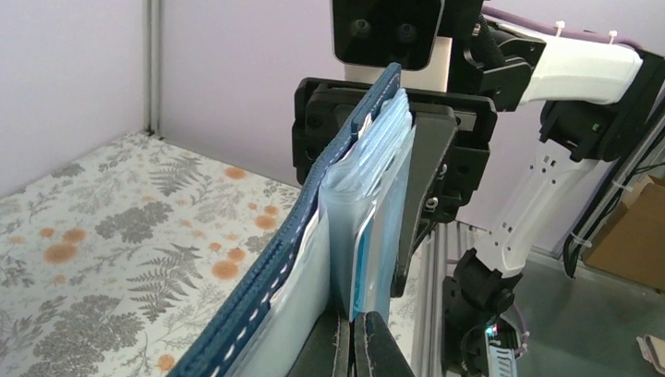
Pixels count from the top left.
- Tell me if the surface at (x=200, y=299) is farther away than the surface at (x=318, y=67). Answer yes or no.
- No
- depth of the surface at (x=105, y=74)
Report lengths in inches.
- That's 31.4 in.
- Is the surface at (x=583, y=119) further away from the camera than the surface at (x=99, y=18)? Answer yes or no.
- No
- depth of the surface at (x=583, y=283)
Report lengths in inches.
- 33.0 in.
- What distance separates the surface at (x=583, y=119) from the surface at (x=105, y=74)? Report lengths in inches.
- It's about 32.5 in.
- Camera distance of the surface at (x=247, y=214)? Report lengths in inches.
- Looks like 30.5 in.
